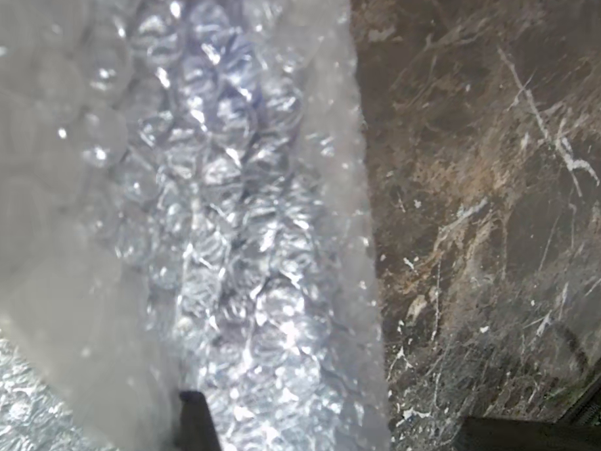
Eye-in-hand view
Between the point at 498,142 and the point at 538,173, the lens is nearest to the point at 498,142.
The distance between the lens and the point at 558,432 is 16.8 centimetres.
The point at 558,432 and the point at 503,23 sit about 16.7 centimetres from each other.
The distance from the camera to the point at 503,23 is 24.0 centimetres.
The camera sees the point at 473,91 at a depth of 23.8 centimetres.
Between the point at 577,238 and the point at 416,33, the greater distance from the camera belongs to the point at 577,238.
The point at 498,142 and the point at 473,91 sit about 3.9 centimetres from each other.
